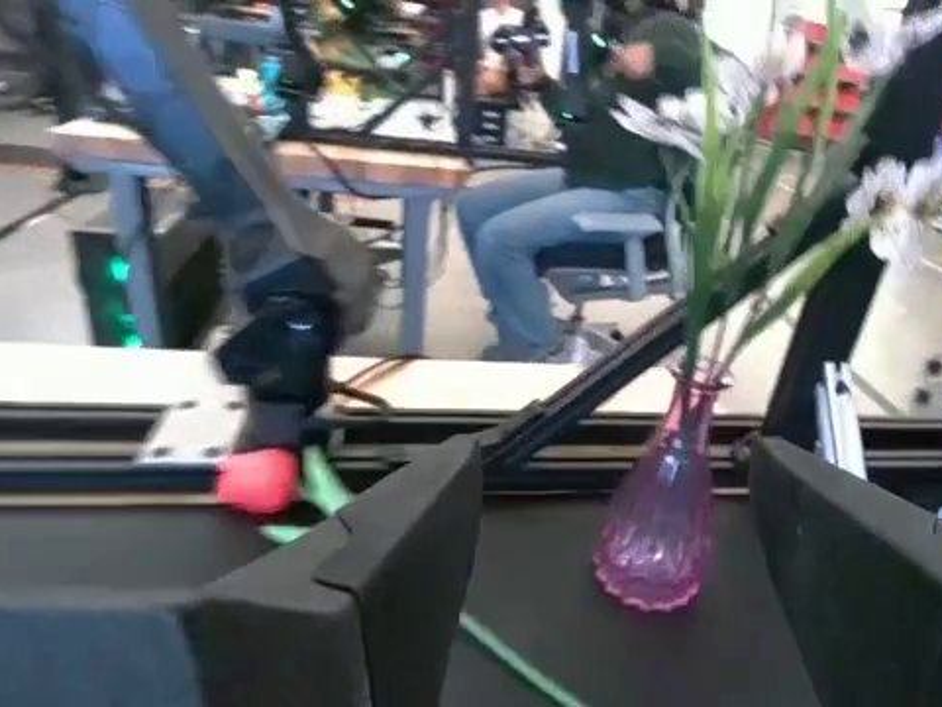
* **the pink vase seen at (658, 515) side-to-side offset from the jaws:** 4 cm to the right
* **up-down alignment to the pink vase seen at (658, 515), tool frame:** 15 cm down
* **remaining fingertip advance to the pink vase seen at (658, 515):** 21 cm
